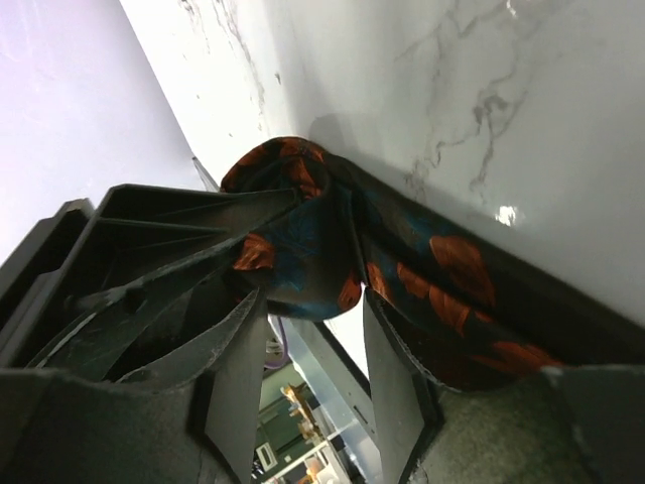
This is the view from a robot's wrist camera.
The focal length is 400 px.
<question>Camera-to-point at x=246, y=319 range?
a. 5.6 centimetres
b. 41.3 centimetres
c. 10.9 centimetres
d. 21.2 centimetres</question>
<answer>c</answer>
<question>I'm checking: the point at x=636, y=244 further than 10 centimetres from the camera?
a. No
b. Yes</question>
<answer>a</answer>
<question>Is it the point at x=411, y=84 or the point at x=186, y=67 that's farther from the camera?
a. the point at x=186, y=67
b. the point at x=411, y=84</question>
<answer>a</answer>
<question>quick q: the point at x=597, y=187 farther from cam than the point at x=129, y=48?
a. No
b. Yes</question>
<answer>a</answer>
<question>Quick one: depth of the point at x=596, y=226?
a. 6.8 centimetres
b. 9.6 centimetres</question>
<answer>a</answer>
